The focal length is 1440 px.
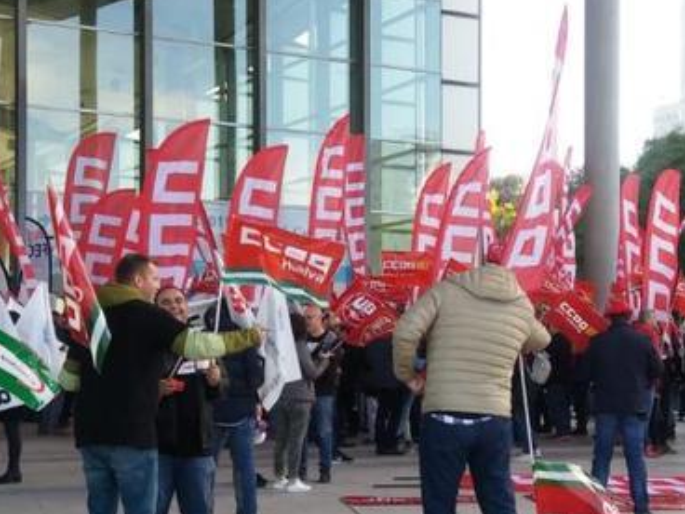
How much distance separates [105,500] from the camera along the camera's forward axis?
7.36 meters

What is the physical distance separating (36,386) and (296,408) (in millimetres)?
6193

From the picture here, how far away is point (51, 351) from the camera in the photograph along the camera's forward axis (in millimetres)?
10773

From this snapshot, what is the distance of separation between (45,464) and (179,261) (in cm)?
592

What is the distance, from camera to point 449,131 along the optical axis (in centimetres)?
3149

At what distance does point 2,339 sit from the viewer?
7729 millimetres

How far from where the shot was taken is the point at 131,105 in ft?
92.4

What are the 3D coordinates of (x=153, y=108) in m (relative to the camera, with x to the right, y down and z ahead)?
(-3.66, -2.86, 28.21)

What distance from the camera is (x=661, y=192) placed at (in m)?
17.0

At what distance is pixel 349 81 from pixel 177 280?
18.6 metres

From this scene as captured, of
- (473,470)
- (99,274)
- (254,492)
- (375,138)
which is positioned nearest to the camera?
(473,470)

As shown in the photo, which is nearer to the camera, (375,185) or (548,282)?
(548,282)

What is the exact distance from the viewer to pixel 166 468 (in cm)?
847

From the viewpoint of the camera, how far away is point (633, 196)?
18455 millimetres

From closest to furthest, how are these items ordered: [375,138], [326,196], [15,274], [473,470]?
1. [473,470]
2. [326,196]
3. [15,274]
4. [375,138]

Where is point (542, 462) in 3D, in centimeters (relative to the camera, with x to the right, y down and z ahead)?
(103, 106, 741)

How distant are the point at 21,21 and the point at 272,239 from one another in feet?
62.9

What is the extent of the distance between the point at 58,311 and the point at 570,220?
8.36 meters

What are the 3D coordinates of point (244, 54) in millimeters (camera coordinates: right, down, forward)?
(-1973, -4084, 29443)

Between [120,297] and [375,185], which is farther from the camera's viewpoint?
[375,185]

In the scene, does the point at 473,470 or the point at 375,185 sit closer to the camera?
the point at 473,470

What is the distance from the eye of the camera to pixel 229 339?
7.03 m

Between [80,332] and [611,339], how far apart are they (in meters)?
5.55
